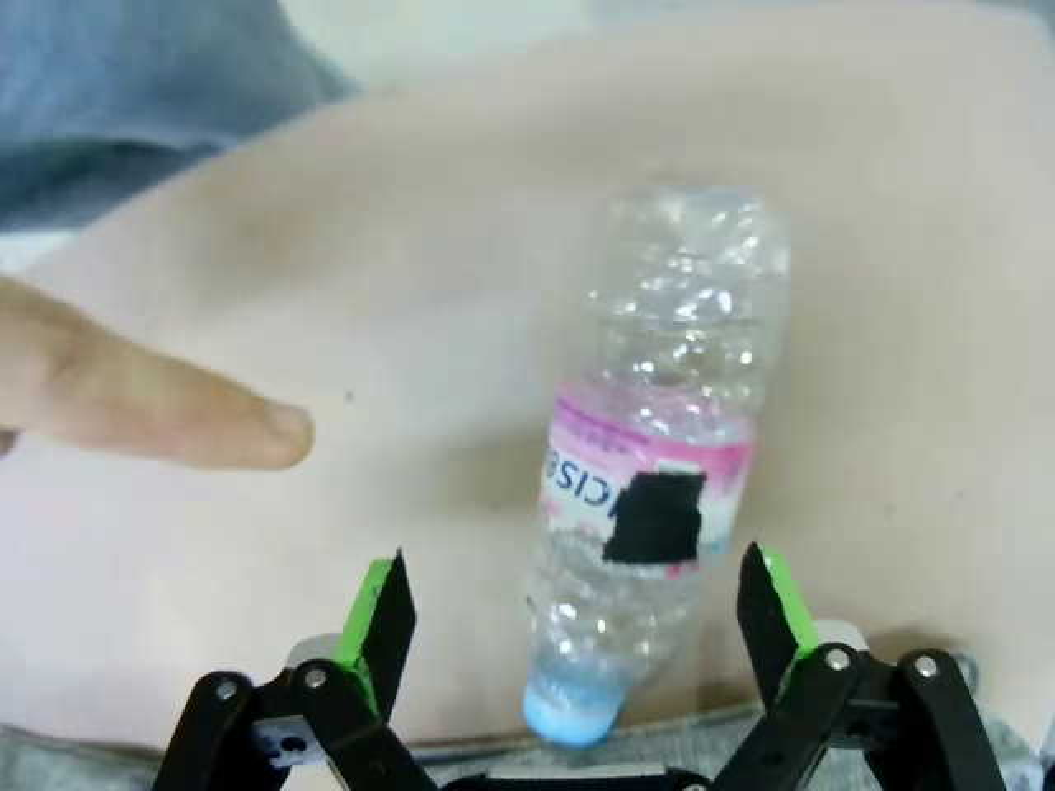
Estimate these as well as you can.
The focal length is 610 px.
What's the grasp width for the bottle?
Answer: 2 in
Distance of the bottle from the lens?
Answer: 5 in
